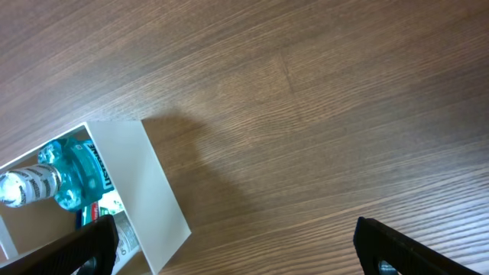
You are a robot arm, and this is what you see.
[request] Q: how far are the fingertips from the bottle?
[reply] ~21.6 cm.
